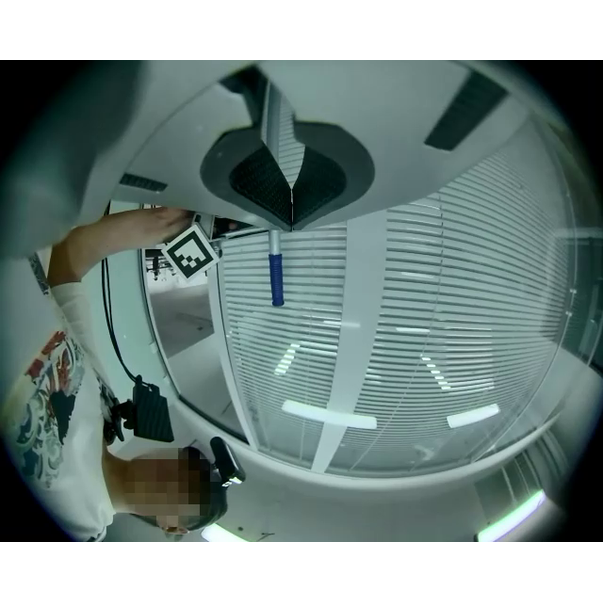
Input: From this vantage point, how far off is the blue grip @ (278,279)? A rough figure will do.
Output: 330mm
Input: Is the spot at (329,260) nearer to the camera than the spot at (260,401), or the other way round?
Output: The spot at (329,260)
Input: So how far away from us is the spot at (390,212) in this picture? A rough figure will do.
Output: 269mm
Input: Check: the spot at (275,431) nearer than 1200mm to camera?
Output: Yes
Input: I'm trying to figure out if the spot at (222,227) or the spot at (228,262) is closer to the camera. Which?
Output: The spot at (222,227)
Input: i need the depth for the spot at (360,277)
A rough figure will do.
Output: 322mm
